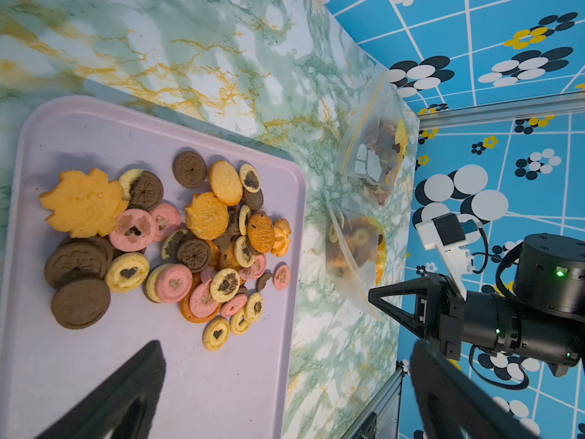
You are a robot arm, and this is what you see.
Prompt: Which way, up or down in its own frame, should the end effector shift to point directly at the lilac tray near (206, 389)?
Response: Down.

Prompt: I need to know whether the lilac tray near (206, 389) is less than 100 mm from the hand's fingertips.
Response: Nope.

